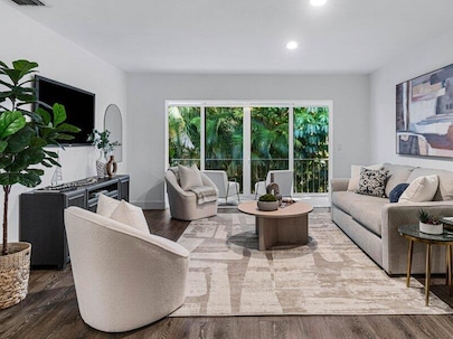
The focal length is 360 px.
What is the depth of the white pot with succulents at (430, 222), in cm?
286.1
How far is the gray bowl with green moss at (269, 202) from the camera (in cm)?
412.1
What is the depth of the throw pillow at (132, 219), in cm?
266.8
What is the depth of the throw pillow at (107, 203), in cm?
267.2
